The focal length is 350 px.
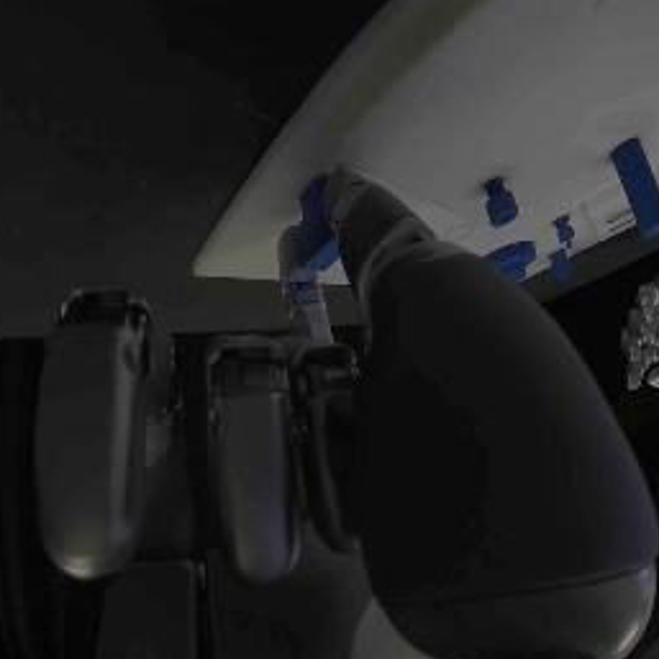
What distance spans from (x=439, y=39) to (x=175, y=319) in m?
0.244

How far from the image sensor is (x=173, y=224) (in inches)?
6.31

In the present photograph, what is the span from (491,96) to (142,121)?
0.394 feet

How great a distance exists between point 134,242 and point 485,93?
17.0 cm

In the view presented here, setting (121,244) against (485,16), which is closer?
(485,16)

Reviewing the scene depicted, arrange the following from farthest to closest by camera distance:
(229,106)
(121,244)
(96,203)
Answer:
(121,244), (96,203), (229,106)

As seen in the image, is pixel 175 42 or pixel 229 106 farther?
pixel 229 106

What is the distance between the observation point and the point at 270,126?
0.122 meters

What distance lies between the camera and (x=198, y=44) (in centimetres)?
8.5

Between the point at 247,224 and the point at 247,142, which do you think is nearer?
the point at 247,142

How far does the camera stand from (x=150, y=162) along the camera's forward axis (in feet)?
0.398

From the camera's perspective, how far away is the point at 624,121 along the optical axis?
0.103m

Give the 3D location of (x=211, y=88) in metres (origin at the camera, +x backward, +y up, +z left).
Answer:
(-0.101, 0.063, 0.041)

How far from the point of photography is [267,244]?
0.184 meters

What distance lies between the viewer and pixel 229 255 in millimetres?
187

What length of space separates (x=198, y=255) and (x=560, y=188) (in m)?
0.213

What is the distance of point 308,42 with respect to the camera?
3.64 inches

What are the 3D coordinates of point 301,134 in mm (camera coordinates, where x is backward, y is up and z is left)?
(-114, 55, 11)

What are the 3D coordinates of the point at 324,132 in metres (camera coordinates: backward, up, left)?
(-0.111, 0.054, 0.003)

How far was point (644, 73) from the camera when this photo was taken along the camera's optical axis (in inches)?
3.06

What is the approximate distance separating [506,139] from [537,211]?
0.112 metres

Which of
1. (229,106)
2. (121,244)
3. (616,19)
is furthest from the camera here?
(121,244)

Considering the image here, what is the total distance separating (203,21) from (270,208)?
0.080 m
